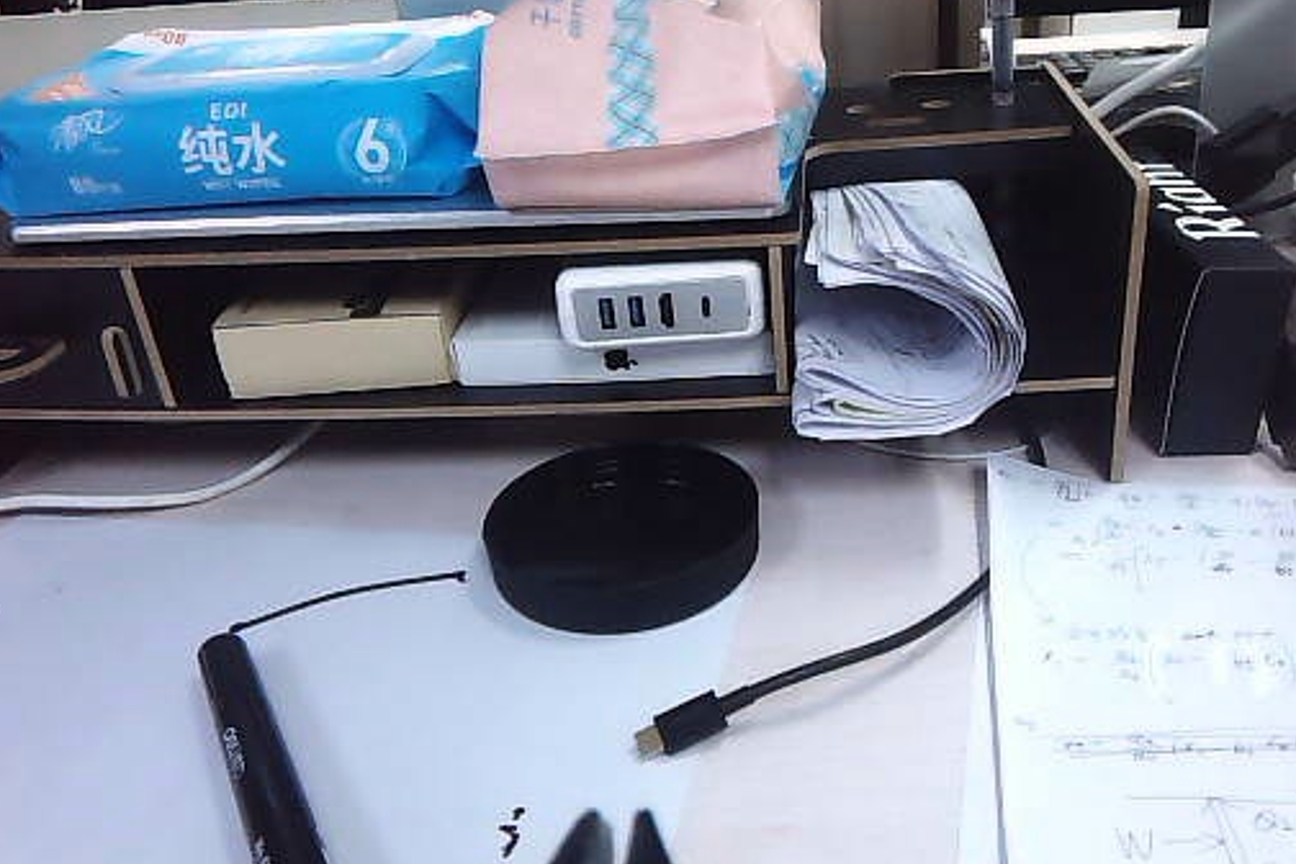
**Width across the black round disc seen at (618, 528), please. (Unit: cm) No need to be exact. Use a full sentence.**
To fit around the black round disc seen at (618, 528), the fingers should spread 10cm.

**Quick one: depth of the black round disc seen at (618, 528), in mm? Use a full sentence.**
The range from the camera to the black round disc seen at (618, 528) is 423mm.

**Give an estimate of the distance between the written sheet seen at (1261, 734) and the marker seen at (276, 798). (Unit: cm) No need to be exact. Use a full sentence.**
From the written sheet seen at (1261, 734) to the marker seen at (276, 798) it is 27cm.

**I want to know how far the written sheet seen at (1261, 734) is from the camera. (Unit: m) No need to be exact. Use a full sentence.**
The written sheet seen at (1261, 734) appears at a camera distance of 0.33m.

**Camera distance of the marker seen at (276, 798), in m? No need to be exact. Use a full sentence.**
The camera sees the marker seen at (276, 798) at a depth of 0.31m.

